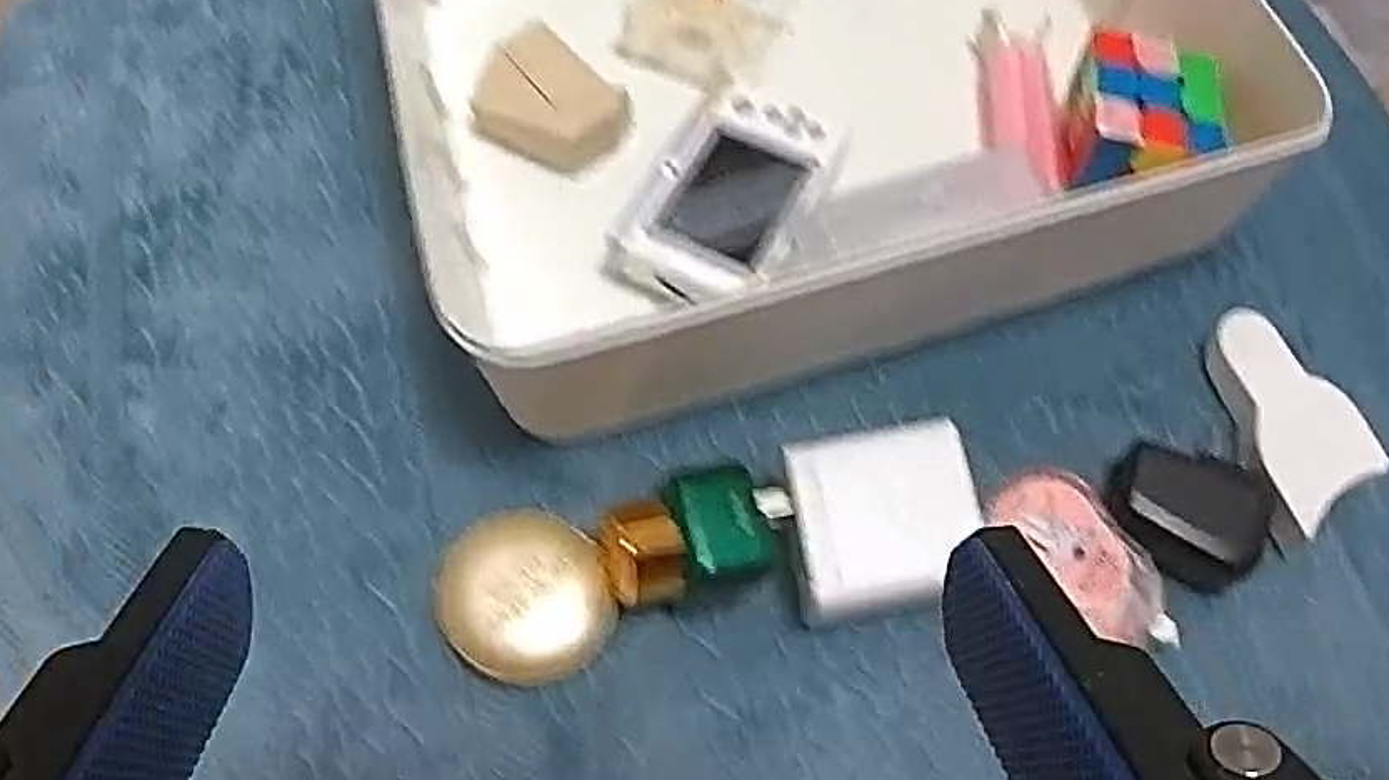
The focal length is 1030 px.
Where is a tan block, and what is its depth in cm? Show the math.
Pixel: (547, 109)
Endpoints: (509, 150), (585, 61)
Size in the image = sqrt((585 - 509)^2 + (150 - 61)^2) = 117 px
Real size ≈ 4.4 cm
Depth = focal length * real size / size in the image = 1030 * 4.4 / 117 = 38.7 cm
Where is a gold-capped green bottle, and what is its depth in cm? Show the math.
Pixel: (717, 527)
Endpoints: (679, 475), (712, 592)
Size in the image = sqrt((712 - 679)^2 + (592 - 475)^2) = 122 px
Real size ≈ 3.5 cm
Depth = focal length * real size / size in the image = 1030 * 3.5 / 122 = 29.5 cm
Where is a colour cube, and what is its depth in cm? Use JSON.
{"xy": [1153, 109], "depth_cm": 31.9}
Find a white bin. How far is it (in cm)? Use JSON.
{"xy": [1169, 222], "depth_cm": 29.9}
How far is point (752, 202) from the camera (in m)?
0.346
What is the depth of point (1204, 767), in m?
0.064
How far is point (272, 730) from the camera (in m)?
0.285
